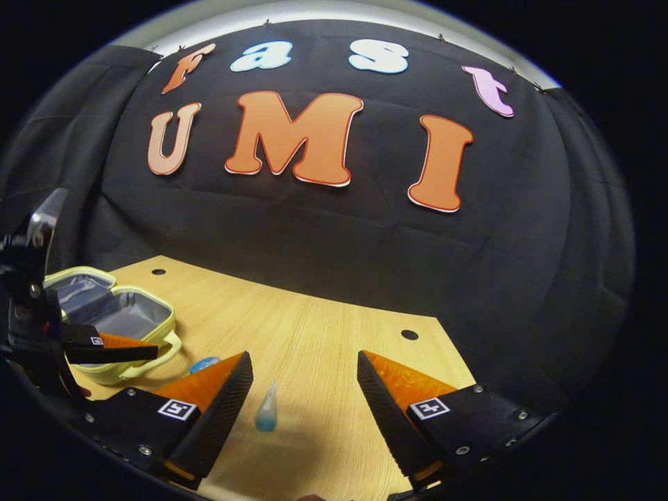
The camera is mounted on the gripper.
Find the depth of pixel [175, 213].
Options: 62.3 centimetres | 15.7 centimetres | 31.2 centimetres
62.3 centimetres
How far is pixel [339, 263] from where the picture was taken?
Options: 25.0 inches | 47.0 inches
25.0 inches
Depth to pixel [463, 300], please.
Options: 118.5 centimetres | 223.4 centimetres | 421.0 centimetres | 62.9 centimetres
62.9 centimetres
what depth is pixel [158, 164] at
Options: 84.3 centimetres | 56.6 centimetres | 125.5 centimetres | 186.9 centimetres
56.6 centimetres
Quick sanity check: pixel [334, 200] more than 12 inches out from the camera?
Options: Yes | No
Yes
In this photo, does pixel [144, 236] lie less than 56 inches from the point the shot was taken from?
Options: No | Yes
Yes
